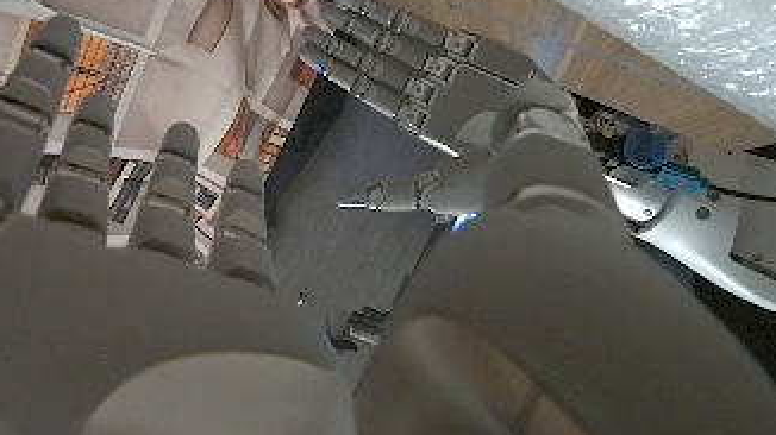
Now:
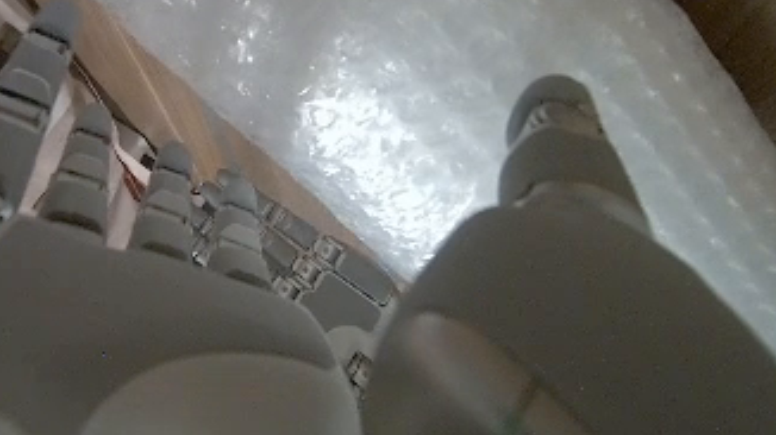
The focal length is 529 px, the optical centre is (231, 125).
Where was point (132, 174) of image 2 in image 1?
out of view
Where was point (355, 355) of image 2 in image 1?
hidden
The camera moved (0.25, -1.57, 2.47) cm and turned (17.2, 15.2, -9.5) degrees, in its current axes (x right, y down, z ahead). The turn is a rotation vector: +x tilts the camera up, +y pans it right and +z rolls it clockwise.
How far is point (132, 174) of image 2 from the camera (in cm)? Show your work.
In image 1: out of view, so can't triangulate
Estimated depth ≈ 92.6 cm
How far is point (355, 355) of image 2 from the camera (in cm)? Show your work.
In image 1: hidden, so can't triangulate
Estimated depth ≈ 38.9 cm
